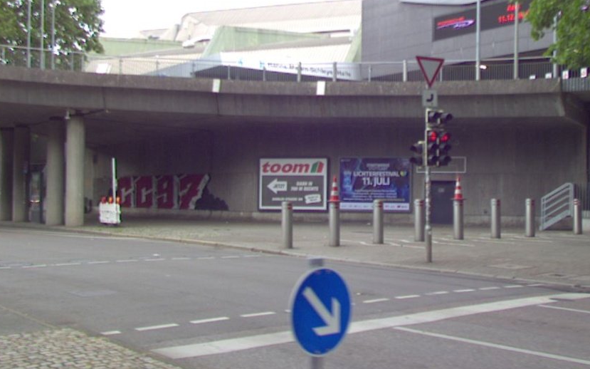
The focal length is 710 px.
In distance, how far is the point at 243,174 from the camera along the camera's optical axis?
1499 inches

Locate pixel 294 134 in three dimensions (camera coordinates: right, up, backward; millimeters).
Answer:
(2, 2507, -36784)

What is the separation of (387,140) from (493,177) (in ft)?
18.0

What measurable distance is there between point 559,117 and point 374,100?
781 cm

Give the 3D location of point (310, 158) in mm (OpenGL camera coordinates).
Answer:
(855, 1287, -36287)

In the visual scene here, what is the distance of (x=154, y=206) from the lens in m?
45.7

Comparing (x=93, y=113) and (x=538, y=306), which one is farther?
(x=93, y=113)

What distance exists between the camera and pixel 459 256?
1813 cm

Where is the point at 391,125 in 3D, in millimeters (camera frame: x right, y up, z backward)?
(4828, 2835, -34902)

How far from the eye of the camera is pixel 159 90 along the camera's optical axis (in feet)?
104

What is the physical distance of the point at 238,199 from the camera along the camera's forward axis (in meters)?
38.3

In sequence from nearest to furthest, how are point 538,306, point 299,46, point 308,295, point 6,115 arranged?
point 538,306, point 308,295, point 6,115, point 299,46

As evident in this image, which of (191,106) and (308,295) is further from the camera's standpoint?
(191,106)

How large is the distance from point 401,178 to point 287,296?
25.0m

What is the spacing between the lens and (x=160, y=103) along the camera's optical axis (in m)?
32.5

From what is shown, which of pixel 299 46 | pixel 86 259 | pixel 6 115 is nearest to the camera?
pixel 86 259

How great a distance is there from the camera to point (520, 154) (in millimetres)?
33497

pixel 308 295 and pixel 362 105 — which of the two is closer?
pixel 308 295

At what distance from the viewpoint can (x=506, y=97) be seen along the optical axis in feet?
95.6

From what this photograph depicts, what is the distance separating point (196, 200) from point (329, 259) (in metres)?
24.5

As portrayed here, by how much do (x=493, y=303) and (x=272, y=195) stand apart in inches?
1069

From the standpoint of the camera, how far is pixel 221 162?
39.7 m

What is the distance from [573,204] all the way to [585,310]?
68.2 feet
